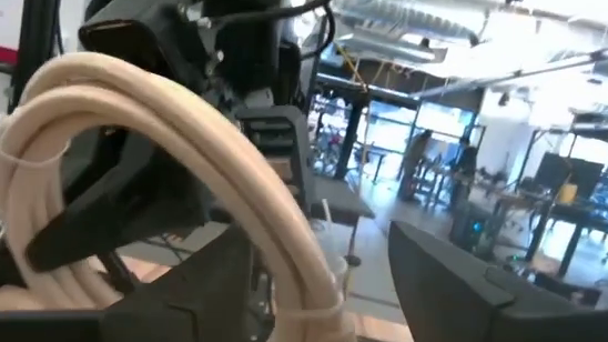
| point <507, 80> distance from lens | 14.8 ft |
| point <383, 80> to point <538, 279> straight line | 9.5 ft |
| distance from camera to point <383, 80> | 15.6 ft |
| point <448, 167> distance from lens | 15.5 ft |
